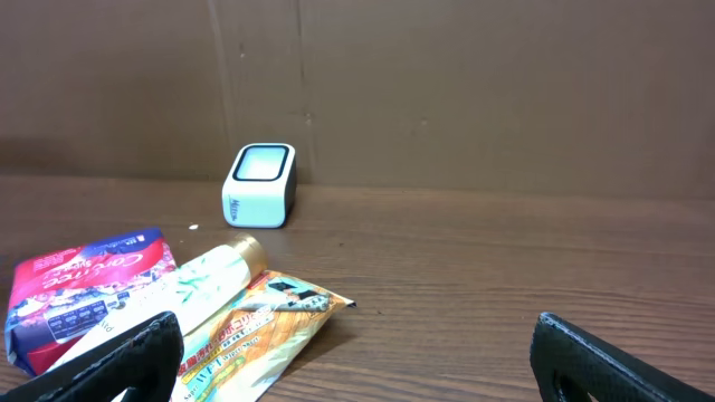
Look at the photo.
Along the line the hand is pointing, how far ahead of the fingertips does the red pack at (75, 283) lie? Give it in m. 0.183
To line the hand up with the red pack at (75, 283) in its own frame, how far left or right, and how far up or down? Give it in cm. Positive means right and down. (-24.7, 12.7)
